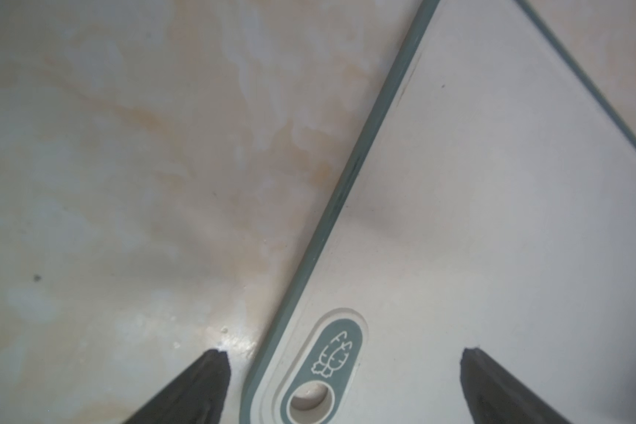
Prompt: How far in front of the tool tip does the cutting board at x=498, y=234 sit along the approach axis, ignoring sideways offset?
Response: 7.9 centimetres.

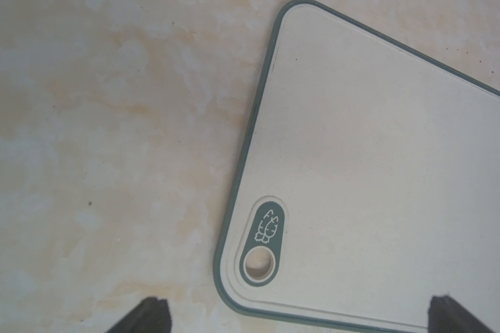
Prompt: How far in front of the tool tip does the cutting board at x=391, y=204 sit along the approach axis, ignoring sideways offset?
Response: 16.0 centimetres.

